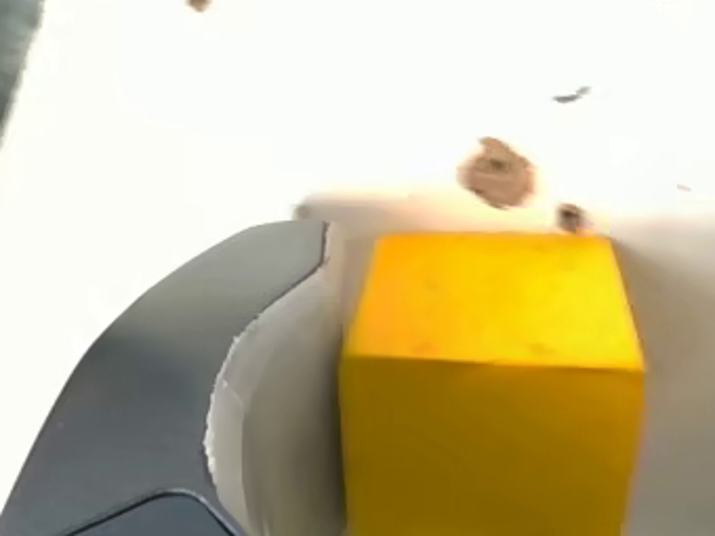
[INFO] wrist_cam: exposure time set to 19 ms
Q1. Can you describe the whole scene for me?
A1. A plain yellow block is in the lower part of the view, with a dark grey gripper part with a pale, rough-edged inner side to its left. The surface behind them is very bright and pale, with a few brown marks on it.

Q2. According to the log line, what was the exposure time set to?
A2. The exposure time was set to 19 ms.

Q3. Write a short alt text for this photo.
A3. A yellow block sits beside a dark gripper finger on a bright, pale surface.

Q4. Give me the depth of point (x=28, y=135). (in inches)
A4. 6 inches

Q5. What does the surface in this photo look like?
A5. Bright white with some brown spots

